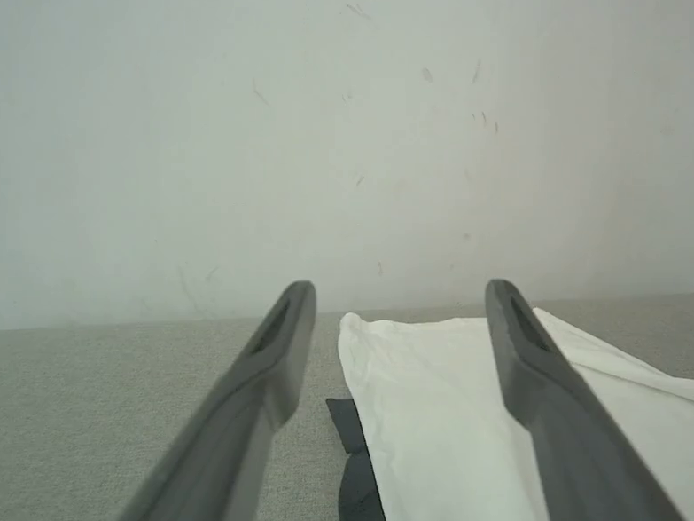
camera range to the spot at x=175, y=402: 14 inches.
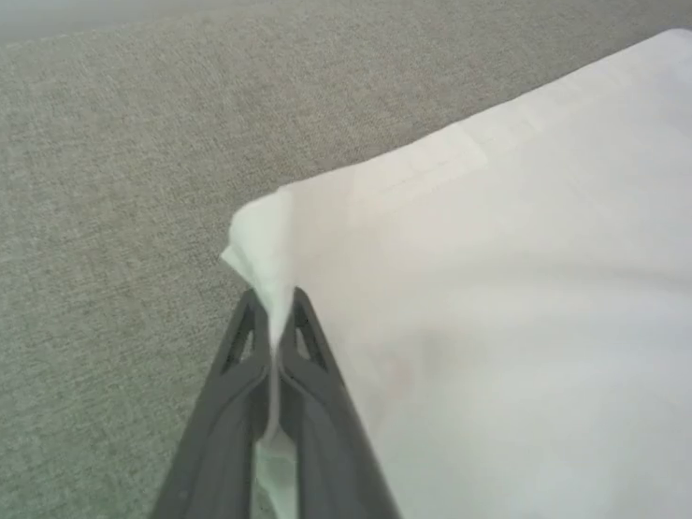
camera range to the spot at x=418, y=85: 8 inches.
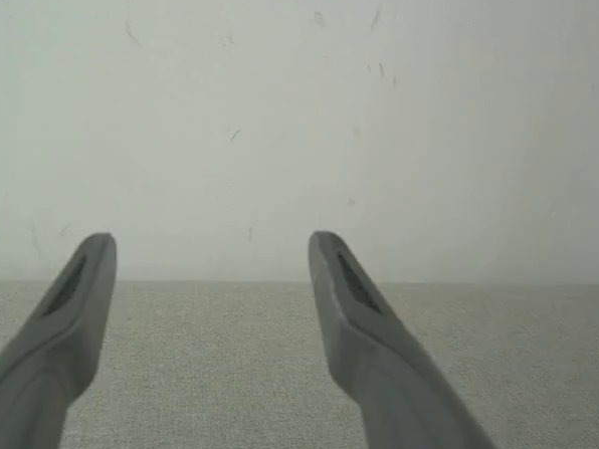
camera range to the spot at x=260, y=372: 14 inches.
